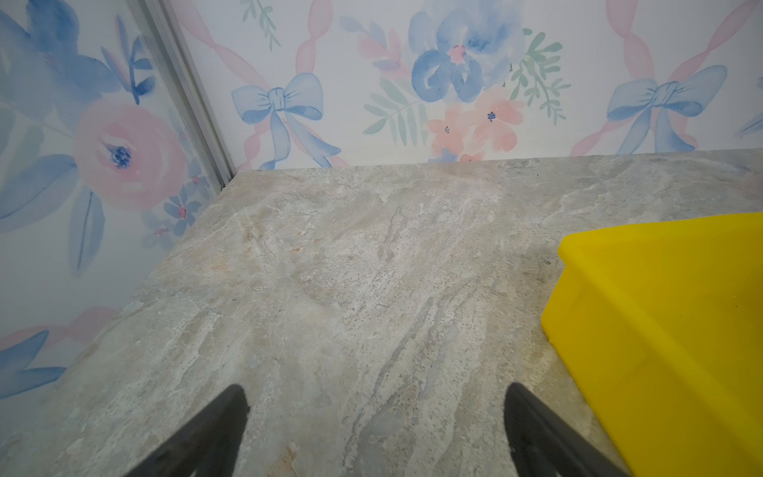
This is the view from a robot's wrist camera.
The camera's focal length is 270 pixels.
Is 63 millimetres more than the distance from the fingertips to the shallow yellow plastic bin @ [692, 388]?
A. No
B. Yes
A
